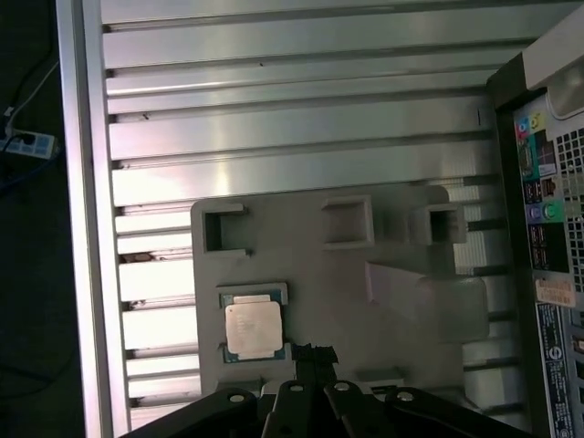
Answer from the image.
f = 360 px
What distance is there between the slatted metal table at (273, 118) and the cpu at (253, 328)? Give it in centimeters. No need to be exact.
~18 centimeters

Identify the one closer to the camera: pixel (61, 338) or the cpu at (253, 328).
The cpu at (253, 328)

How far off is the plate at (310, 265) from whoever took this picture? Give it in centimeters. No need to be exact.
~30 centimeters

Guess how far the slatted metal table at (273, 118) is from the lens. Give it in centimeters. No need to be exact.
~31 centimeters

